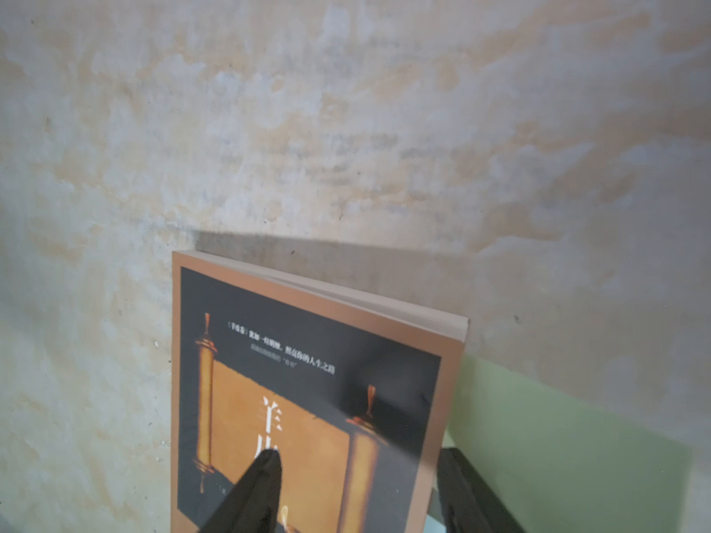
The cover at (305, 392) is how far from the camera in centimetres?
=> 11.8 cm
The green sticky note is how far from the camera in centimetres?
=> 10.7 cm
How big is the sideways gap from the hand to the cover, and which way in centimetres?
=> left 2.6 cm
